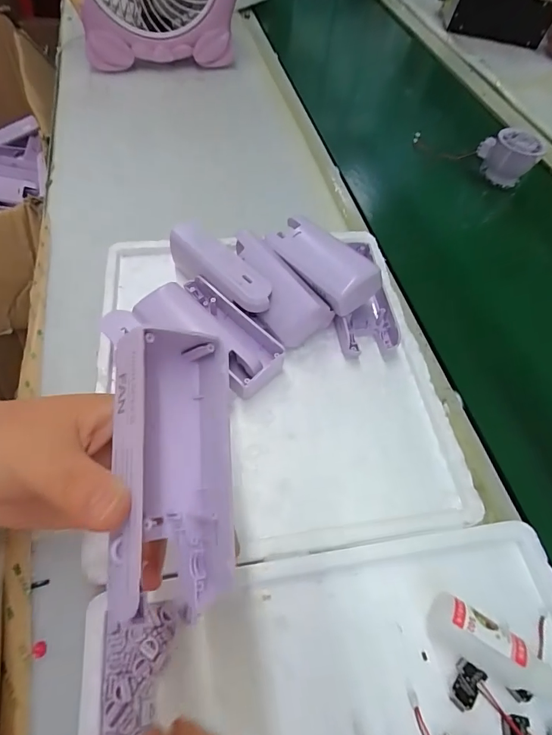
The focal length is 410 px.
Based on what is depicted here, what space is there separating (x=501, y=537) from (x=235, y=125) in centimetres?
54.4

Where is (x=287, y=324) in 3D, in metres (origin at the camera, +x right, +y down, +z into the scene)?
(0.009, -0.035, 0.327)

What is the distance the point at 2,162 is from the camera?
0.709 m

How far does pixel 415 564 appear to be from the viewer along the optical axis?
26.7 centimetres

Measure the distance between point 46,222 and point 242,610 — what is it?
386 millimetres

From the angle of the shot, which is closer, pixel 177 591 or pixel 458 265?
pixel 177 591

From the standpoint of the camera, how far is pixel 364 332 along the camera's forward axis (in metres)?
0.355

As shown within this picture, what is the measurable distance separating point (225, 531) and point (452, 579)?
0.169m

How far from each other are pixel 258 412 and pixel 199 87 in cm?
51.7

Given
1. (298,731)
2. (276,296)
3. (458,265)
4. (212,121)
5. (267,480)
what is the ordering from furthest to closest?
1. (458,265)
2. (212,121)
3. (276,296)
4. (267,480)
5. (298,731)

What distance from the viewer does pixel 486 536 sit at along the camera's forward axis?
275 mm

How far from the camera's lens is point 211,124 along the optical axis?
54.0 cm

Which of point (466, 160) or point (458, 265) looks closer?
point (466, 160)

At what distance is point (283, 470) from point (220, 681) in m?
0.118

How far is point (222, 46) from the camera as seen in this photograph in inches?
22.46

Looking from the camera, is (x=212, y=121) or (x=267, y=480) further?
(x=212, y=121)

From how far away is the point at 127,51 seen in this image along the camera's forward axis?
0.547 m

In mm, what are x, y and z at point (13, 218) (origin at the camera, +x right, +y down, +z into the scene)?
(-281, -160, 427)

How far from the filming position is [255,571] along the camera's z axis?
250mm

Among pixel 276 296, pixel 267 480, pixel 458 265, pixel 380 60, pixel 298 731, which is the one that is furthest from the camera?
pixel 380 60

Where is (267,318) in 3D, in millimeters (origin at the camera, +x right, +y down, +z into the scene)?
(-7, -39, 323)

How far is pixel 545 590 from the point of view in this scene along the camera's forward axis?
264 millimetres

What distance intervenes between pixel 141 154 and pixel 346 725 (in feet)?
1.910
